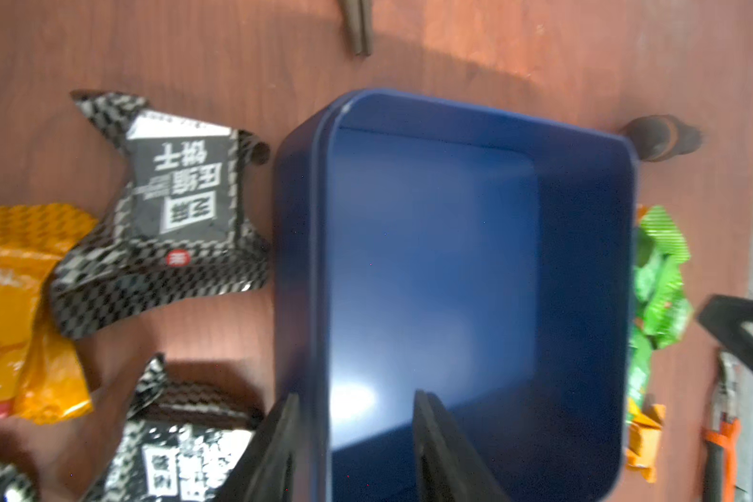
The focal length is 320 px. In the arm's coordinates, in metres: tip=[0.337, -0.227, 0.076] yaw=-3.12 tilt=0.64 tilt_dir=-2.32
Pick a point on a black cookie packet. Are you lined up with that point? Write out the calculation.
Black cookie packet: pixel (176, 244)
Spot straight below the gripper: (299, 333)
Gap right in the picture ≈ -0.048 m
Gap up in the picture ≈ 0.044 m
Picture right, in the arm's axes = (cos(yaw), sin(yaw)) = (cos(-3.12), sin(-3.12)) = (-1.000, -0.022)
Picture up, in the arm's axes = (-sin(yaw), cos(yaw)) = (0.022, -1.000)
Move = gap right · picture right + gap up · picture up = -0.048 · (-1.000, -0.022) + 0.044 · (0.022, -1.000) = (0.049, -0.043) m
Goal = tip + move = (0.337, -0.227) + (0.049, -0.043) = (0.386, -0.270) m
Distance to move = √(0.049² + (-0.043)²) = 0.065 m
Lined up (within 0.02 m)? 0.065 ≥ 0.02, so no
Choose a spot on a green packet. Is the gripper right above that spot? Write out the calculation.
Green packet: pixel (641, 347)
Spot straight below the gripper: (299, 333)
Gap right in the picture ≈ 0.298 m
Gap up in the picture ≈ -0.057 m
Picture right, in the arm's axes = (cos(yaw), sin(yaw)) = (cos(-3.12), sin(-3.12)) = (-1.000, -0.022)
Picture up, in the arm's axes = (-sin(yaw), cos(yaw)) = (0.022, -1.000)
Move = gap right · picture right + gap up · picture up = 0.298 · (-1.000, -0.022) + (-0.057) · (0.022, -1.000) = (-0.299, 0.050) m
Goal = tip + move = (0.337, -0.227) + (-0.299, 0.050) = (0.038, -0.177) m
Distance to move = √((-0.299)² + 0.050²) = 0.303 m
Lined up (within 0.02 m)? 0.303 ≥ 0.02, so no
